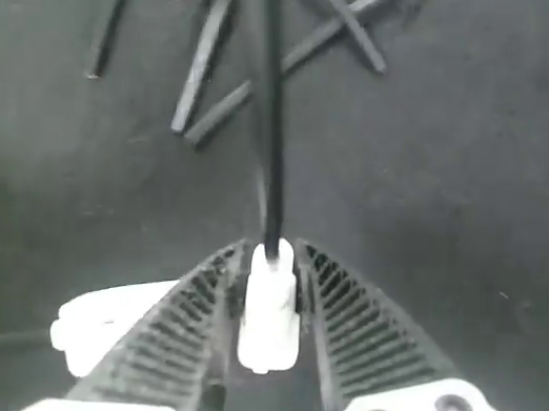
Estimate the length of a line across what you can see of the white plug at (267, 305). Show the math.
Actual size ≈ 1.3 cm
Opposite edges: (246, 305), (295, 307)
Apparent size = √((295 − 246)² + (307 − 305)²) = 49 px
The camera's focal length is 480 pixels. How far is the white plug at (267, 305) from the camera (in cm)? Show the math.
Distance = focal length × actual size / apparent size = 480 × 1.3 / 49 = 12.7 cm
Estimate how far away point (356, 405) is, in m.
0.078
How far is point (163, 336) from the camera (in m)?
0.093
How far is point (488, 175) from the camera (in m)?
0.184
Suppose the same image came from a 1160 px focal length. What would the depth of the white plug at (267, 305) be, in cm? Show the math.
Distance = focal length × actual size / apparent size = 1160 × 1.3 / 49 = 30.8 cm
